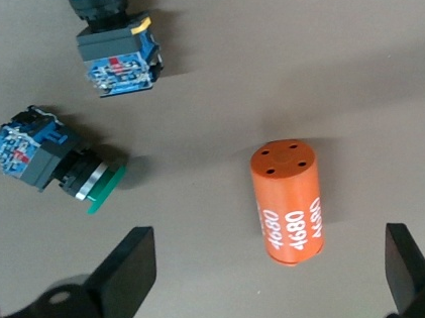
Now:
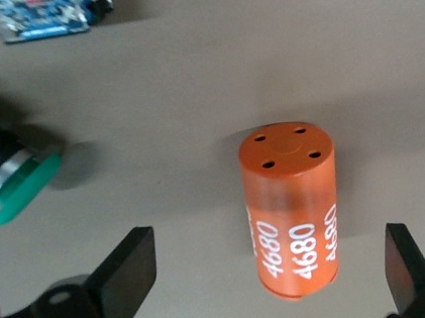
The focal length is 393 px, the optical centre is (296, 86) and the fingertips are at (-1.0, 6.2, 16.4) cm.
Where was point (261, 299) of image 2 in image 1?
[269, 265]
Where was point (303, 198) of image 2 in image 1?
[295, 193]
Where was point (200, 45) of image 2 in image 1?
[222, 89]
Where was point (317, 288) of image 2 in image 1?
[307, 257]
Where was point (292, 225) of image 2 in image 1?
[287, 212]
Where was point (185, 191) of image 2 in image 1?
[211, 189]
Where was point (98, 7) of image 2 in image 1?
[156, 68]
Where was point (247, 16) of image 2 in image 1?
[256, 69]
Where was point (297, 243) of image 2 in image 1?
[291, 225]
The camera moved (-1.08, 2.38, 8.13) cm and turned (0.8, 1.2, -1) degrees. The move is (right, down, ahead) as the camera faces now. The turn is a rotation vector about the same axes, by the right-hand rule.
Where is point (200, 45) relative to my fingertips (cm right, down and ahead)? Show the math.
Same point in image 1: (222, 89)
Lens distortion: small
With the camera's turn undone = (222, 89) rotated by (-0.8, -1.2, 1) degrees = (213, 93)
Parallax in y = 93 − 45 = 48 px
Pixels from centre = 93 − 86 = 7 px
Depth = (focal length × move down − pixels from centre × move ahead) ÷ parallax = (393 × 2.38 − 7 × 8.13) ÷ 48 = (935.34 − 56.91) ÷ 48 = 878.43 ÷ 48 = 18.3 cm
Right of the camera = (x − centre x) × depth ÷ focal length = (200 − 296) × 18.3 ÷ 393 = -4.5 cm
Down from the camera = (y − centre y) × depth ÷ focal length = (45 − 86) × 18.3 ÷ 393 = -1.9 cm
From the fingertips = (right, down, depth) − fingertips = (-4.5, -1.9, 18.3) − (-1.0, 6.2, 16.4) = (-3.5, -8.1, 1.9) cm
Between the fingers? no
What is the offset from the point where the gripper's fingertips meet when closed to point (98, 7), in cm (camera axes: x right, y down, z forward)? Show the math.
Same point in image 1: (156, 68)
Lens distortion: small
With the camera's turn undone = (156, 68) rotated by (-0.8, -1.2, 1) degrees = (147, 71)
Parallax in y = 71 − 7 = 64 px
Pixels from centre = 71 − 86 = -15 px
Depth = (focal length × move down − pixels from centre × move ahead) ÷ parallax = (393 × 2.38 − (-15) × 8.13) ÷ 64 = (935.34 − (-121.95)) ÷ 64 = 1057.29 ÷ 64 = 16.5 cm
Right of the camera = (x − centre x) × depth ÷ focal length = (98 − 296) × 16.5 ÷ 393 = -8.3 cm
Down from the camera = (y − centre y) × depth ÷ focal length = (7 − 86) × 16.5 ÷ 393 = -3.3 cm
From the fingertips = (right, down, depth) − fingertips = (-8.3, -3.3, 16.5) − (-1.0, 6.2, 16.4) = (-7.3, -9.5, 0.1) cm
Between the fingers? no
